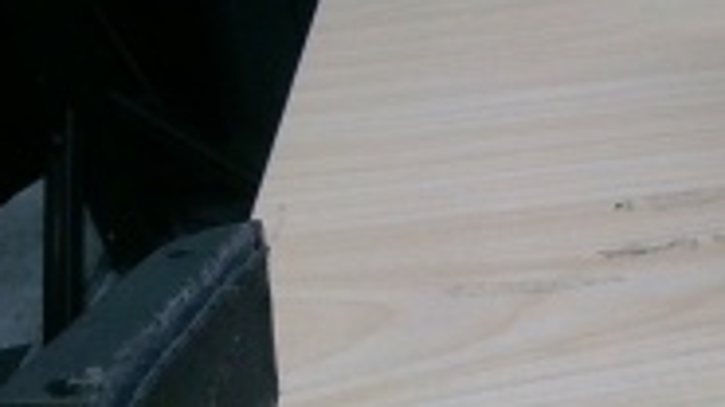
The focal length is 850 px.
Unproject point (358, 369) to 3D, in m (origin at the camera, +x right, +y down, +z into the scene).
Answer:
(0.000, 0.045, 0.233)

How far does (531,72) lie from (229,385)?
29.8 centimetres

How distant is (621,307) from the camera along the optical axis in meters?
0.231

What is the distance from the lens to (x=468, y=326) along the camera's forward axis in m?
0.238

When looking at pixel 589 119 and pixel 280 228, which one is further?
pixel 589 119

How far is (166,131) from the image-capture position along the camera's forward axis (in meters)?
1.322

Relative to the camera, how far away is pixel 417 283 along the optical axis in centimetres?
25.9

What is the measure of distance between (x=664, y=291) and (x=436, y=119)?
0.138 m

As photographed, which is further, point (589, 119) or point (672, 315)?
point (589, 119)

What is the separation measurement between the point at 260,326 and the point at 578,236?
18.3cm

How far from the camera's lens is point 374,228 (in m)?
0.287

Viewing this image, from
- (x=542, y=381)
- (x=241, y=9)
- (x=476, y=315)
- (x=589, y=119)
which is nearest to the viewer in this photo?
(x=542, y=381)

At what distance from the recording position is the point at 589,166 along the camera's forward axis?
0.294m

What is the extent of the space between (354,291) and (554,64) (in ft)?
0.533

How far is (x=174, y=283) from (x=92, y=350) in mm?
13

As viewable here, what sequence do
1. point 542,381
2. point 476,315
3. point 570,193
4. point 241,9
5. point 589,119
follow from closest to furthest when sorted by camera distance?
point 542,381 < point 476,315 < point 570,193 < point 589,119 < point 241,9

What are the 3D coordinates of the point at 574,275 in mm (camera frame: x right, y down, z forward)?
(63, 22, 246)

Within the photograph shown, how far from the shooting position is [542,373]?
217mm

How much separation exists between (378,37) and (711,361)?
262mm

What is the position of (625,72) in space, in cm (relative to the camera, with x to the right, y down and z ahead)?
(11.2, -5.6, 34.8)

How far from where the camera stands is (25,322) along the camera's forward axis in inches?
54.42

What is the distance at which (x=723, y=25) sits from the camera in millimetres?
371

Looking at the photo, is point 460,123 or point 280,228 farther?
point 460,123
